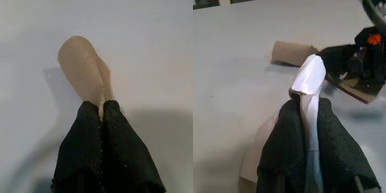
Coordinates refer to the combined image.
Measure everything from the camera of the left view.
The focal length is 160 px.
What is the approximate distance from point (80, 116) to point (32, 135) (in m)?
0.05

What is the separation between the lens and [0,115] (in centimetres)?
11.0

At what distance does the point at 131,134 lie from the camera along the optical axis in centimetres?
6.6

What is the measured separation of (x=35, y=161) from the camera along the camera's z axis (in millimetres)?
95

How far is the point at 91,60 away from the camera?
107 millimetres

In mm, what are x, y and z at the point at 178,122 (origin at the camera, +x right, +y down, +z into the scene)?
(52, 16, 106)

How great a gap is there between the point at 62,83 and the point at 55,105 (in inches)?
0.72

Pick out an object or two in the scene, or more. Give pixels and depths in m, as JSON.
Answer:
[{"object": "brown cardboard tube", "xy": [83, 68], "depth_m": 0.108}]

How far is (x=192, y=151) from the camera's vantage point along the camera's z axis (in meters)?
0.10

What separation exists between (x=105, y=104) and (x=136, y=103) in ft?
0.10

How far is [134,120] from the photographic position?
0.11 metres

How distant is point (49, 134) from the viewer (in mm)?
103

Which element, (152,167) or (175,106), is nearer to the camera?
(152,167)

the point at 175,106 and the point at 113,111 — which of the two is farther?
the point at 175,106

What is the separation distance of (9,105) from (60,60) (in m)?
0.05

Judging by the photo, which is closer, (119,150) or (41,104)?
(119,150)

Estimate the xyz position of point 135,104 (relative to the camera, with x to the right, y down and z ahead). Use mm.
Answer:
(26, 5, 110)

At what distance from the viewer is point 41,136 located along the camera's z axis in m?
0.10
